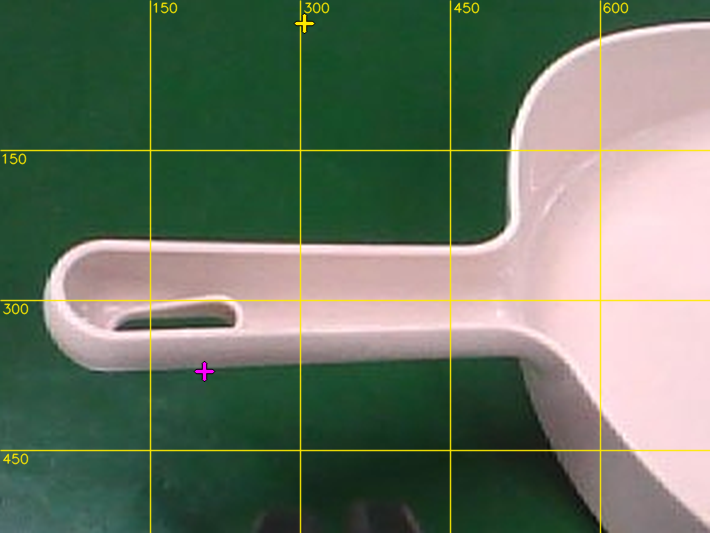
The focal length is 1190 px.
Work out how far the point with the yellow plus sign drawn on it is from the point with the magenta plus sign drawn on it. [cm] 16.1 cm
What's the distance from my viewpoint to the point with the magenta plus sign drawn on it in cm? 36.3 cm
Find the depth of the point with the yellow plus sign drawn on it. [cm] 46.0 cm
